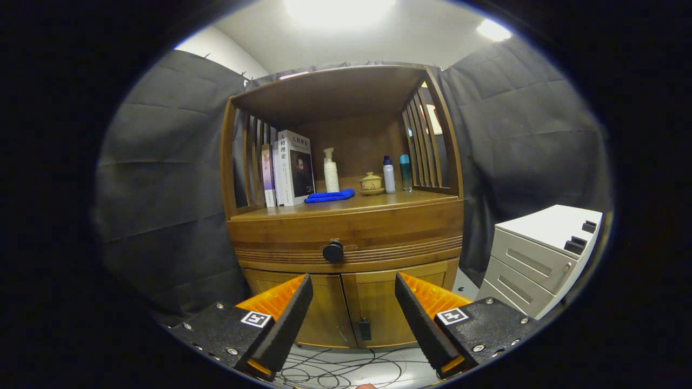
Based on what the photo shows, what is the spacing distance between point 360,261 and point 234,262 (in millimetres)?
985

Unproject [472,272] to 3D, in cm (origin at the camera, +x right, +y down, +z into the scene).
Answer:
(94.7, 62.5, 102.1)

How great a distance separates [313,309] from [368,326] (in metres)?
0.155

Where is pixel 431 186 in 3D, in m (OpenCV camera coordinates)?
(0.242, -0.051, 0.487)

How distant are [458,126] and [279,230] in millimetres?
1421

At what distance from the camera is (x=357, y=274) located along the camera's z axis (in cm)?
35.1

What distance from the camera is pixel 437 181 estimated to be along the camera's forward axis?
17.09 inches

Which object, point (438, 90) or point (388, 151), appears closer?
point (438, 90)

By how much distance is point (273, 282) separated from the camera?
37.4cm

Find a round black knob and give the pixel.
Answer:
(333,252)

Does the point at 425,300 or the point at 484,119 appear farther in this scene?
the point at 484,119

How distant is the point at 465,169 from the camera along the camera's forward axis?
1.097m

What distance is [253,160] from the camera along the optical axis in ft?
1.631

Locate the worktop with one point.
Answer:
(390, 203)

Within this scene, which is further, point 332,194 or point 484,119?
point 484,119

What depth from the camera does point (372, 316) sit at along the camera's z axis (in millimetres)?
368

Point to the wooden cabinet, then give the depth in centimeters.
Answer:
[270,237], 35.7 centimeters

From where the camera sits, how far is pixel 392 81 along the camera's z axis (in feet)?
1.254

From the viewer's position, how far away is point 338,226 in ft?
1.117

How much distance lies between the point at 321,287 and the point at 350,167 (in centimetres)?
51.7
